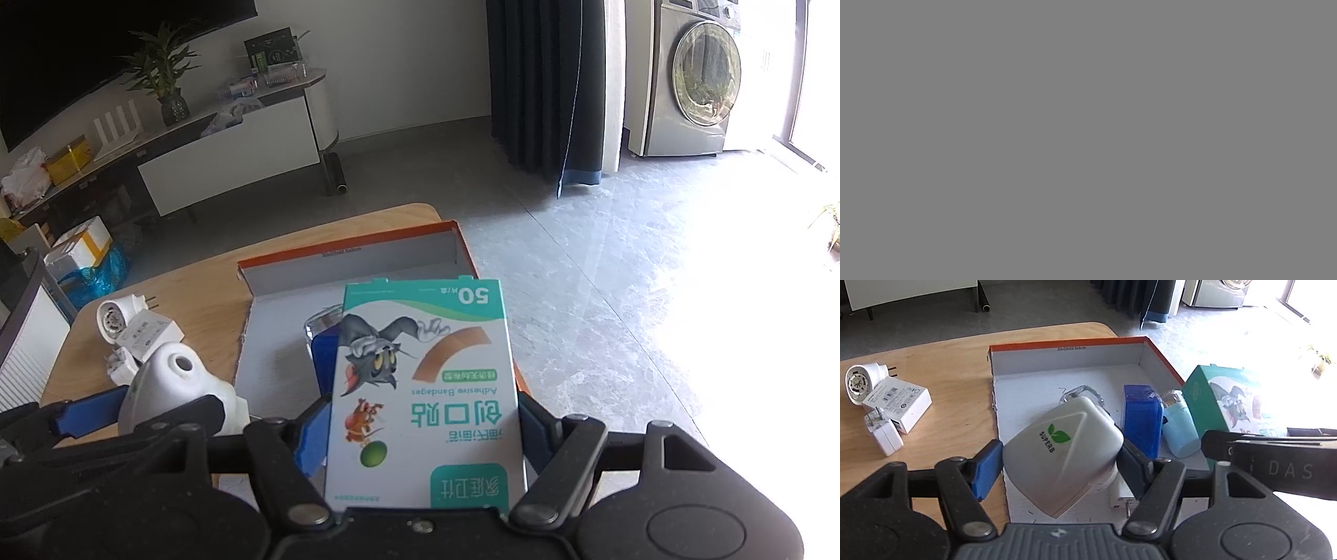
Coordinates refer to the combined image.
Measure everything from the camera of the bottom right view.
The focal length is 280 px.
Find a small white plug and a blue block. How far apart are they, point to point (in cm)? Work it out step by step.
Small white plug: at (882, 435), depth ≈ 25.1 cm
Blue block: at (1141, 419), depth ≈ 23.5 cm
Difference across the image ≈ 26.1 cm
Depth difference = 25.1 - 23.5 = 1.6 cm
Total distance = sqrt(difference across the image^2 + depth difference^2) = sqrt(26.1^2 + 1.6^2) = 26.1 cm
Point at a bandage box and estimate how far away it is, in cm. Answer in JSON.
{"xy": [1226, 400], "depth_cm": 16.9}
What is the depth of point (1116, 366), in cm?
41.9
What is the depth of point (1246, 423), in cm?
15.8
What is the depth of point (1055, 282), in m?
1.724
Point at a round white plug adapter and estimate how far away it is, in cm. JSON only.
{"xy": [860, 383], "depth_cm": 30.5}
